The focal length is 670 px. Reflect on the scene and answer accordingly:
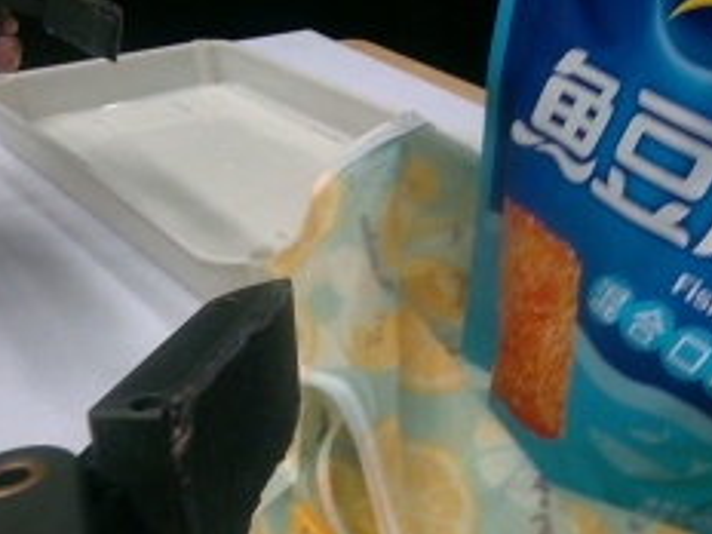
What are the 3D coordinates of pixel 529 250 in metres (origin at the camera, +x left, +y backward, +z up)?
(-0.063, -0.235, 0.006)

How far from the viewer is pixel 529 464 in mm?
206

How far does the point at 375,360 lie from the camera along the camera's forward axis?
0.212 metres

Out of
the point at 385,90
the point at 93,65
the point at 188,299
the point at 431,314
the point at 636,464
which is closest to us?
the point at 636,464

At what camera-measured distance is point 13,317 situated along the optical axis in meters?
0.363

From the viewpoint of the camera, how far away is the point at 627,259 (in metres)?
0.196

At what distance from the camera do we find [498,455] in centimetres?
21.1

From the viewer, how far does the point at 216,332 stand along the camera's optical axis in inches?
3.30

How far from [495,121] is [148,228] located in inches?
8.46

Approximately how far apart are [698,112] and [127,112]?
19.35 inches

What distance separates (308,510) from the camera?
8.91 inches

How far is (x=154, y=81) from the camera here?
0.605 meters

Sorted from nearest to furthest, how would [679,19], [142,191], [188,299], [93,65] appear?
[679,19] → [188,299] → [142,191] → [93,65]

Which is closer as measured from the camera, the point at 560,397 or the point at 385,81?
the point at 560,397

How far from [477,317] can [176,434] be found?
23.9cm

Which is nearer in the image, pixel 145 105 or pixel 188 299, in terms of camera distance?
pixel 188 299

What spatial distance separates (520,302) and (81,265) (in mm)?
262

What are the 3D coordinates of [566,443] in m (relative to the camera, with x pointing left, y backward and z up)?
(-0.076, -0.230, -0.064)

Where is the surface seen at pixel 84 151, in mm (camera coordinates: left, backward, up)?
(189, -517, 81)

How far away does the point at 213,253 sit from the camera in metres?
0.408

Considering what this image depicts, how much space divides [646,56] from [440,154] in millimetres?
97

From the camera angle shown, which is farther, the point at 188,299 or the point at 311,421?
the point at 188,299

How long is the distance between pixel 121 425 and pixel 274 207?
1.275ft
